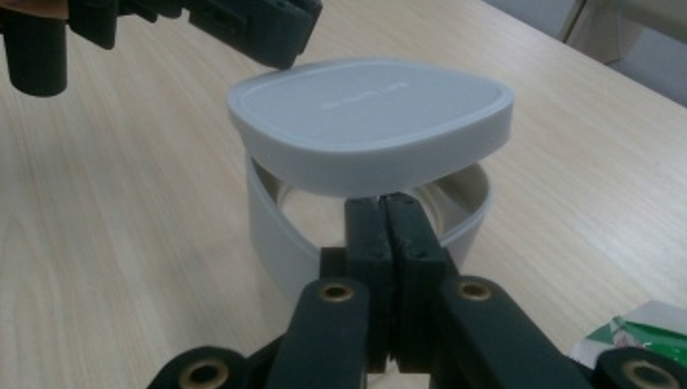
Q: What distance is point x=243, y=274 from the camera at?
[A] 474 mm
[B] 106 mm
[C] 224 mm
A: [C] 224 mm
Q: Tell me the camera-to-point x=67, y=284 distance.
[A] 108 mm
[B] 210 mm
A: [B] 210 mm
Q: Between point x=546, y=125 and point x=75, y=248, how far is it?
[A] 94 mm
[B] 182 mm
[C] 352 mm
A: [C] 352 mm
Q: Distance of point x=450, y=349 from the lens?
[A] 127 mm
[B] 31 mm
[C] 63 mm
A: [C] 63 mm
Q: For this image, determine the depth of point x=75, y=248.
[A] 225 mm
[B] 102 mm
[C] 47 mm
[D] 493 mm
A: [A] 225 mm
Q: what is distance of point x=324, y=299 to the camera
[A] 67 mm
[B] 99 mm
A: [A] 67 mm
